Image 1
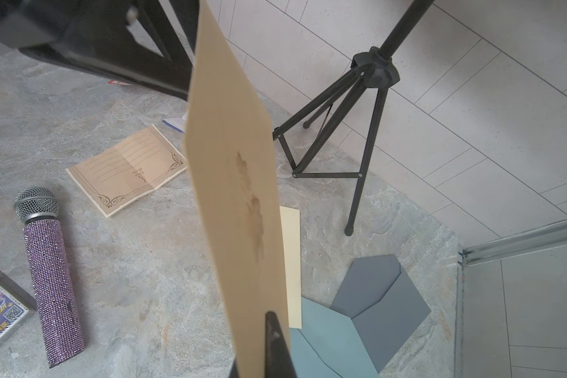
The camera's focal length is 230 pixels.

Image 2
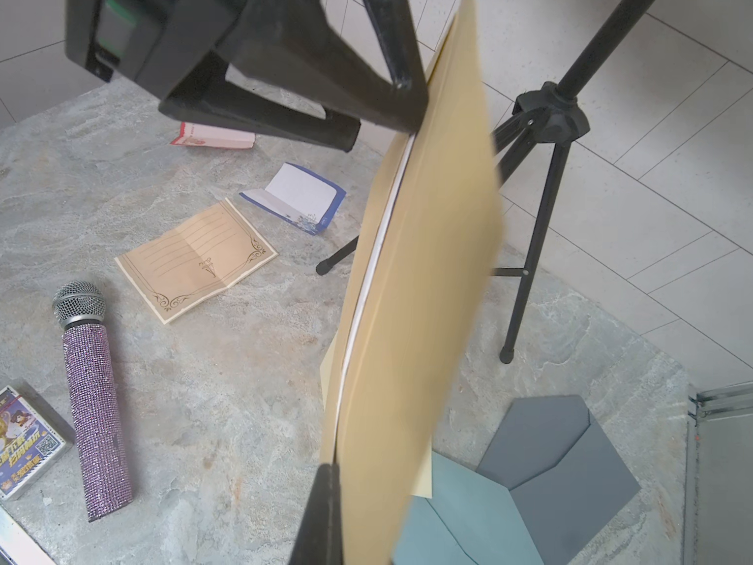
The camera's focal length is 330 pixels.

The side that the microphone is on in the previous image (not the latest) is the left.
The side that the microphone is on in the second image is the left.
